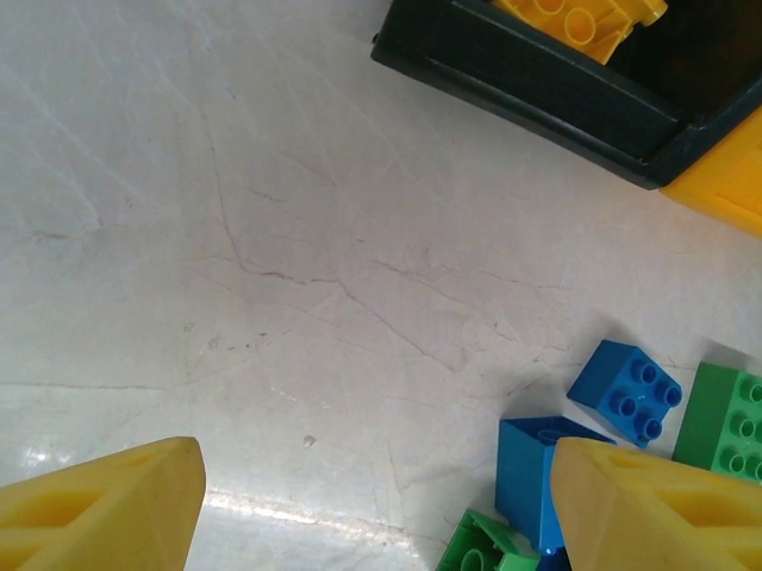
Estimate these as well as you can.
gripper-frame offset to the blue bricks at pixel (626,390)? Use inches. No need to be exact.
right 4; down 2; forward 3
